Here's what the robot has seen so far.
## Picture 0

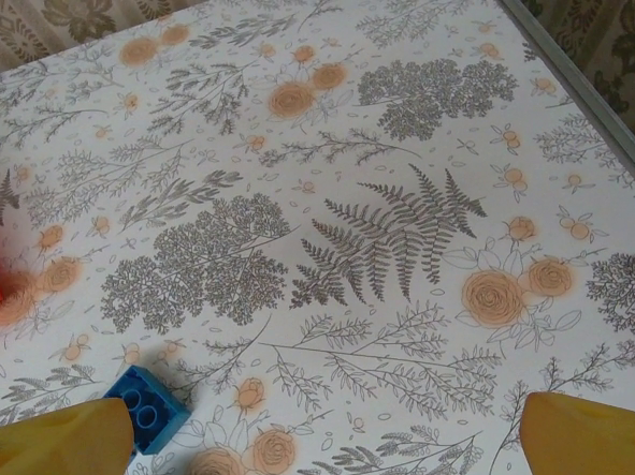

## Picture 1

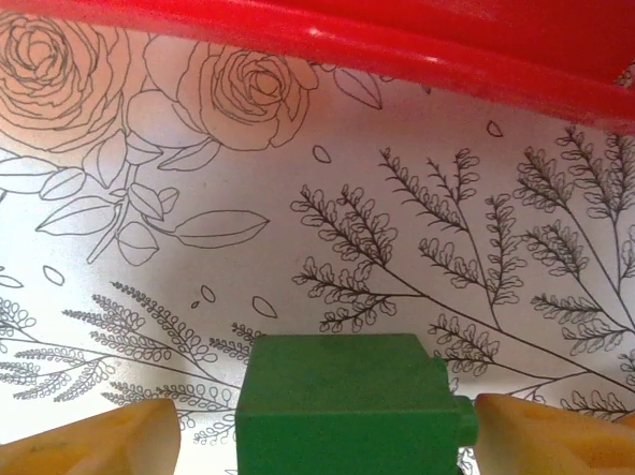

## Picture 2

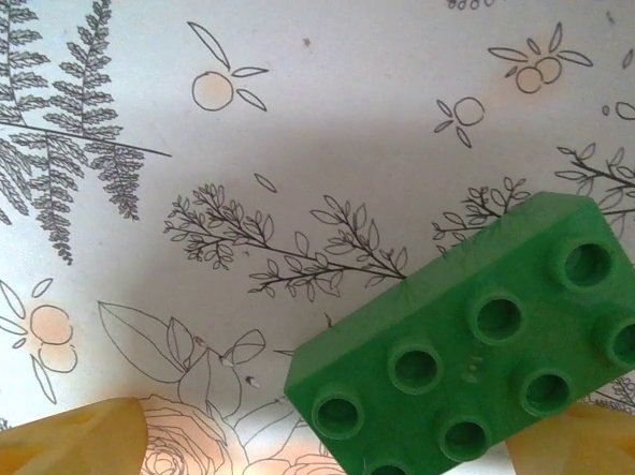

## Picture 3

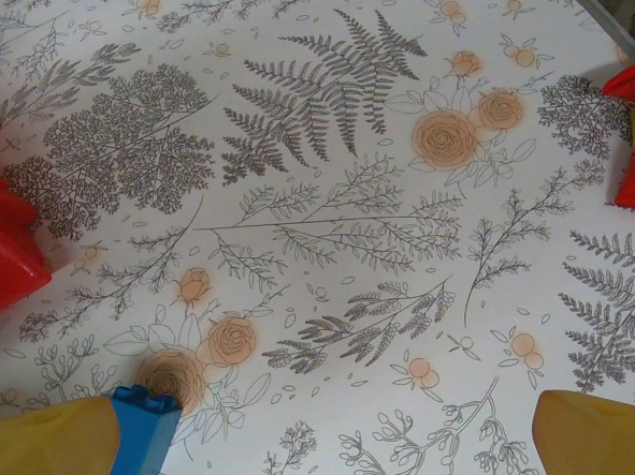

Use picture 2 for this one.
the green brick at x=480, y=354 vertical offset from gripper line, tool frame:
1.0 inches up
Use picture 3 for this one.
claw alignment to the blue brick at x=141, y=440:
3.3 inches left; 3.4 inches down
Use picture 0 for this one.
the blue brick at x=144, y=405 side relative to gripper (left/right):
Left
